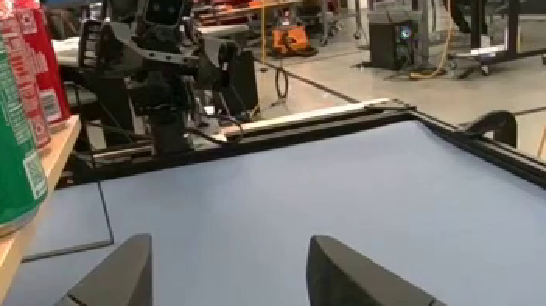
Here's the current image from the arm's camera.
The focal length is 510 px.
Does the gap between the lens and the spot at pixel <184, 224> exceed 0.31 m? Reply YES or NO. YES
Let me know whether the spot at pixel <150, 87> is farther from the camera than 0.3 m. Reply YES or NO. YES
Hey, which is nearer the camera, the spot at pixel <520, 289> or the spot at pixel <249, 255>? The spot at pixel <520, 289> sits closer.
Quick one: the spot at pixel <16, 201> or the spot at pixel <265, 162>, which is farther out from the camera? Looks like the spot at pixel <265, 162>.
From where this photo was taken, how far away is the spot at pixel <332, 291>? Depth: 0.093 m.
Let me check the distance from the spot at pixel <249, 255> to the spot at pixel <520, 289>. Straight line: 0.240 m.
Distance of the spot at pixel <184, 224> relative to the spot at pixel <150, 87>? Best guess: 0.233 m.
